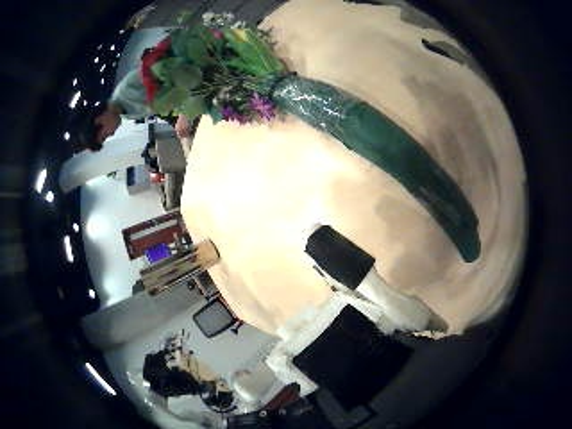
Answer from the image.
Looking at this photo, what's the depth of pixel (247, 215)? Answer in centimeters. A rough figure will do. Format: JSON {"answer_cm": 28}
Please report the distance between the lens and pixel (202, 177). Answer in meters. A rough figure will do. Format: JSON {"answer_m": 0.37}
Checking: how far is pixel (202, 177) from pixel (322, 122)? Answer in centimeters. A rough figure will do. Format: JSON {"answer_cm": 39}
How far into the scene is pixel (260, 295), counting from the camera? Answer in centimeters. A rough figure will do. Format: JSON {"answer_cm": 36}
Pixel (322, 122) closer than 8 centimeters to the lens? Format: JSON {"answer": false}
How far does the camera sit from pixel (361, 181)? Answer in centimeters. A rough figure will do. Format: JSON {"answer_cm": 13}
